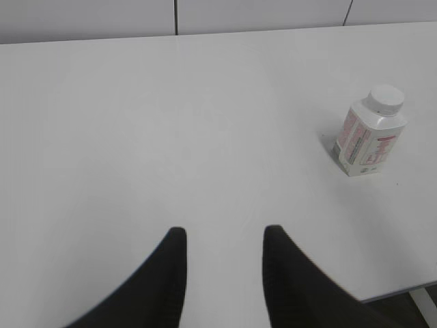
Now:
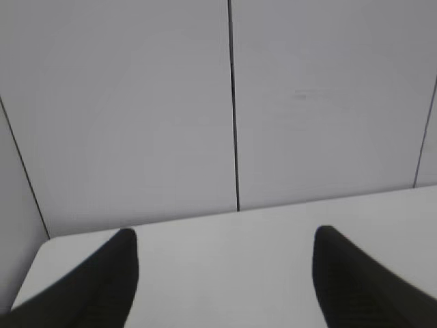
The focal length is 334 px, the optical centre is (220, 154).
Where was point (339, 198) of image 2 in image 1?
[337, 26]
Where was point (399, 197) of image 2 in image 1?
[394, 32]
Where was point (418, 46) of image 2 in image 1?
out of view
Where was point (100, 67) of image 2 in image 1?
out of view
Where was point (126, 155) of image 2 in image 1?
out of view
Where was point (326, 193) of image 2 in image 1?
[326, 18]
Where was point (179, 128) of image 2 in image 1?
out of view
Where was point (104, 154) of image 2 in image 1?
out of view
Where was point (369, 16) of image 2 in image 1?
out of view
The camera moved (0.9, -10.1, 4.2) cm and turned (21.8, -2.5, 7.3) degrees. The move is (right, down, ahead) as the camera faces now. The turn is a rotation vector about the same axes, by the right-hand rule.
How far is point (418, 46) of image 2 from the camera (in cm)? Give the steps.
Match in image 1: out of view, so can't triangulate
Depth by eye ≈ 52.3 cm
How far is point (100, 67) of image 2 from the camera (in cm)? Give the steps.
Match in image 1: out of view, so can't triangulate
Depth by eye ≈ 47.2 cm
